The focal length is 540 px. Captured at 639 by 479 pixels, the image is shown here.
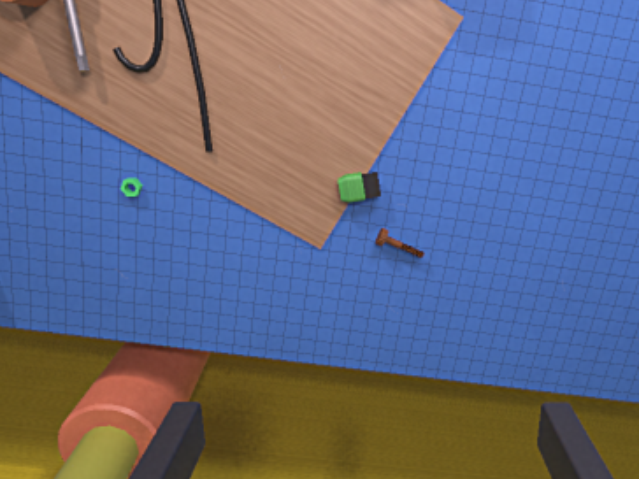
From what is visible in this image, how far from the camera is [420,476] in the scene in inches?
28.46

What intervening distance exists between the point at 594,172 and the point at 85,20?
0.394 m

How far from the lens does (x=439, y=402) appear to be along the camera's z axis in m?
0.891

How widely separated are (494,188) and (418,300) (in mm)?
113

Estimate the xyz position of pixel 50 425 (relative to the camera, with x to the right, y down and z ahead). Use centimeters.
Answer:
(-35.4, 24.7, 74.5)

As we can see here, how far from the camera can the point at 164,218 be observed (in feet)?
1.444

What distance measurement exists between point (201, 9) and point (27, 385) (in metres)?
0.663

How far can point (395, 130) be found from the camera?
16.12 inches

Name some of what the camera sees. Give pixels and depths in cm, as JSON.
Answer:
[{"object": "nut", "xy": [127, 190], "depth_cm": 43.0}, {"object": "bolt", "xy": [395, 243], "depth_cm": 42.8}, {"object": "plug", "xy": [358, 186], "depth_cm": 40.9}]

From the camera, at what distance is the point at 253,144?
1.365 ft

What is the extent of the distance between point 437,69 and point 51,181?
30.6cm

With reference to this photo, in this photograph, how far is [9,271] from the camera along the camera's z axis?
18.12 inches

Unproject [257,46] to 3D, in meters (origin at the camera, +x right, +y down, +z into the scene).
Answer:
(-0.044, -0.138, 0.393)

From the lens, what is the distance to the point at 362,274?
0.448 meters

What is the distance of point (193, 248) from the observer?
0.447m
